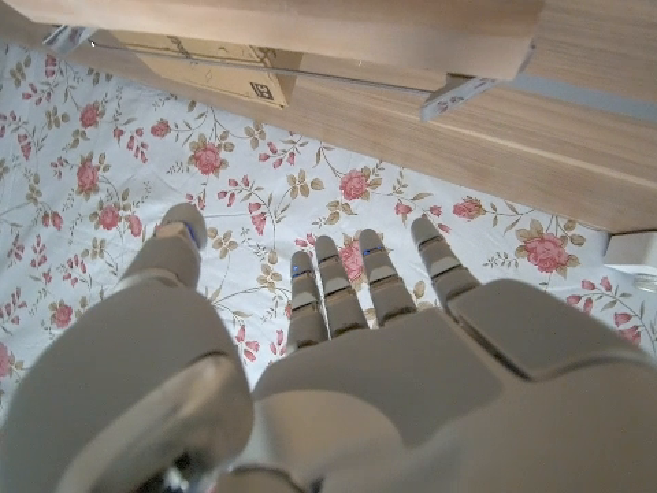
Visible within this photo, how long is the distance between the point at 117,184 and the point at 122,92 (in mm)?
179

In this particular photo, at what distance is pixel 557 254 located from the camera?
489 mm

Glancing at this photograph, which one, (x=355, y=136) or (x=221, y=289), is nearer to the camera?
(x=355, y=136)

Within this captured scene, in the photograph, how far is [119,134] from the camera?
0.617 metres

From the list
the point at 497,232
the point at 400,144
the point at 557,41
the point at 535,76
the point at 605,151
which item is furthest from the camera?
the point at 497,232

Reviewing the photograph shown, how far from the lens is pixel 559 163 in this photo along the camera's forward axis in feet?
1.138

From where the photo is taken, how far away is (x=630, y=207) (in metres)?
0.386

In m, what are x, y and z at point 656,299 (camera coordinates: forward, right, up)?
(0.473, 0.471, -0.071)

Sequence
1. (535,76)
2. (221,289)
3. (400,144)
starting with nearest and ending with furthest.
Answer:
1. (535,76)
2. (400,144)
3. (221,289)

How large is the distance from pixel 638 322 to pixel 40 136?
1162mm

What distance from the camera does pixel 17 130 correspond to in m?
0.659

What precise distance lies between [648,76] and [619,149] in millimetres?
98

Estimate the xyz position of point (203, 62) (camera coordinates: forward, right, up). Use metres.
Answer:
(0.245, -0.103, 0.138)

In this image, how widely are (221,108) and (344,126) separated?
0.879 ft

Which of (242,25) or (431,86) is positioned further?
(431,86)

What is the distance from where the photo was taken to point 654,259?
416 millimetres

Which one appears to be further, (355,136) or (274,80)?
(355,136)

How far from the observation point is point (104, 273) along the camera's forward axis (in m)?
0.605

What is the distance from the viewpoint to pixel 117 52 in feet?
1.577

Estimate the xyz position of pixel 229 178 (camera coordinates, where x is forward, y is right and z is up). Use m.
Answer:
(0.570, -0.190, 0.118)

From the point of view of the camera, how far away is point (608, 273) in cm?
48.1

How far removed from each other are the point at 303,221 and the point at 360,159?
0.139 m

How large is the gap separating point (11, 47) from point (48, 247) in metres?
0.448
